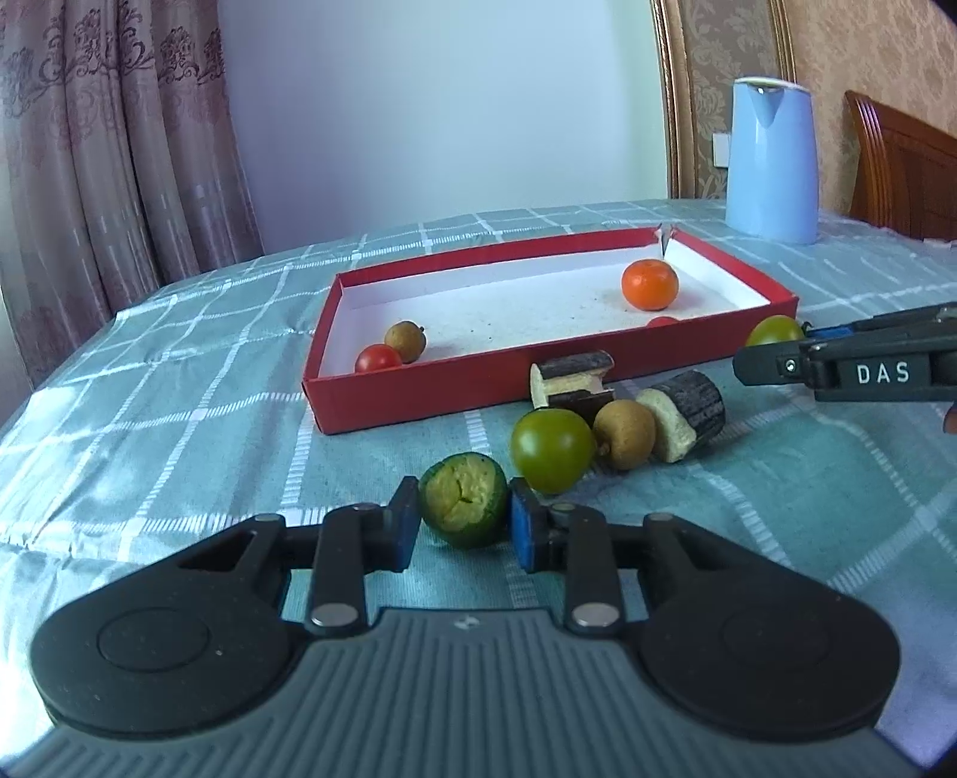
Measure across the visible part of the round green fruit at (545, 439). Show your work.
Actual size: about 3.3 cm
Opposite edges: (525, 415), (578, 479)
Apparent size = sqrt((578 - 525)^2 + (479 - 415)^2) = 83 px
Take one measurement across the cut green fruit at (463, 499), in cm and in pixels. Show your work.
Actual size: about 3.2 cm
Opposite edges: (463, 453), (463, 548)
Apparent size = 548 - 453 = 95 px
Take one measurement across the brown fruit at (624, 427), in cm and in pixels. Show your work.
Actual size: about 3.1 cm
Opposite edges: (624, 398), (624, 470)
Apparent size = 470 - 398 = 72 px
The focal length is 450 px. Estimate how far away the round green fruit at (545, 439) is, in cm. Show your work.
Depth = focal length * actual size / apparent size = 450 * 3.3 / 83 = 17.9 cm
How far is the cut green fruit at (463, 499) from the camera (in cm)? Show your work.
Depth = focal length * actual size / apparent size = 450 * 3.2 / 95 = 15.2 cm
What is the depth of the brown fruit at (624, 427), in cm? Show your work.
Depth = focal length * actual size / apparent size = 450 * 3.1 / 72 = 19.4 cm
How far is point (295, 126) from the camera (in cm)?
108.8
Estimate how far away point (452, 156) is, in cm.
111.5
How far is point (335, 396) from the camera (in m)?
0.218
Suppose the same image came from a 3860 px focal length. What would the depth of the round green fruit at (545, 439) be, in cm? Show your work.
Depth = focal length * actual size / apparent size = 3860 * 3.3 / 83 = 153.5 cm
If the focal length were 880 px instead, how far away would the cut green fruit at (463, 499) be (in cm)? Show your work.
Depth = focal length * actual size / apparent size = 880 * 3.2 / 95 = 29.6 cm
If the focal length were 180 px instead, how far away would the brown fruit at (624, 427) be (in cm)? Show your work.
Depth = focal length * actual size / apparent size = 180 * 3.1 / 72 = 7.8 cm
